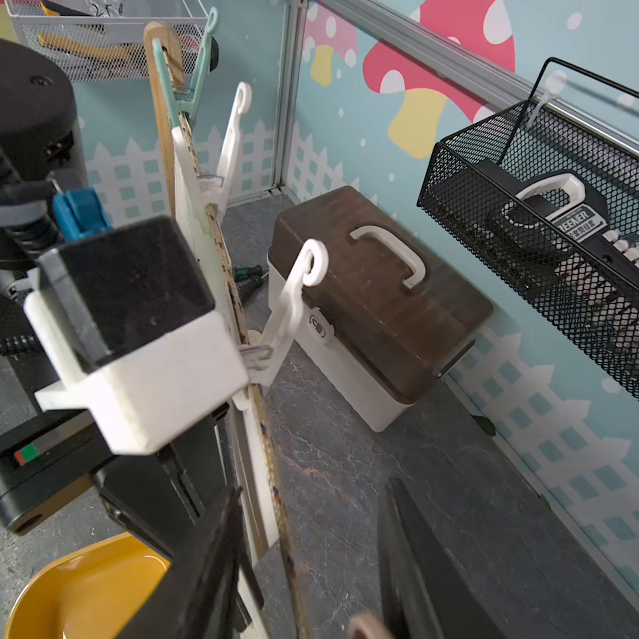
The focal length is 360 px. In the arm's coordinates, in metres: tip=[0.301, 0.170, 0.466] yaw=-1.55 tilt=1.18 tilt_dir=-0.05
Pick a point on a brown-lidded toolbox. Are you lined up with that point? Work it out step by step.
Brown-lidded toolbox: pixel (395, 313)
Going straight down, the gripper lands at: (236, 612)
Error right in the picture ≈ 0.160 m
Error up in the picture ≈ 0.282 m
Picture right, in the arm's axes = (cos(yaw), sin(yaw)) = (cos(-1.55), sin(-1.55)) = (0.021, -1.000)
Picture up, in the arm's axes = (-sin(yaw), cos(yaw)) = (1.000, 0.021)
Move = error right * picture right + error up * picture up = 0.160 * (0.021, -1.000) + 0.282 * (1.000, 0.021) = (0.285, -0.154) m
Target = tip + move = (0.301, 0.170) + (0.285, -0.154) = (0.586, 0.016) m
Distance to move = sqrt(0.285^2 + (-0.154)^2) = 0.324 m
Lined up (within 0.02 m)? 0.324 >= 0.02, so no
